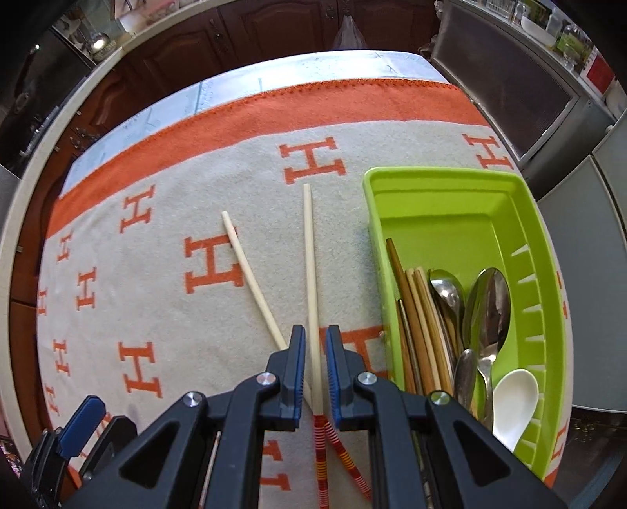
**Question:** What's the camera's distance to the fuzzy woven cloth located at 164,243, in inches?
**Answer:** 6.6 inches from the camera.

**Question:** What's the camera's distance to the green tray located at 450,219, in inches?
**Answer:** 5.9 inches from the camera.

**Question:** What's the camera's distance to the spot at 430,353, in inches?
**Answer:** 4.8 inches from the camera.

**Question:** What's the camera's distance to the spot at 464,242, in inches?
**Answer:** 5.7 inches from the camera.

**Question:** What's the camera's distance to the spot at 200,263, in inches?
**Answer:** 6.3 inches from the camera.

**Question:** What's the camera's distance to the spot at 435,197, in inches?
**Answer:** 5.2 inches from the camera.

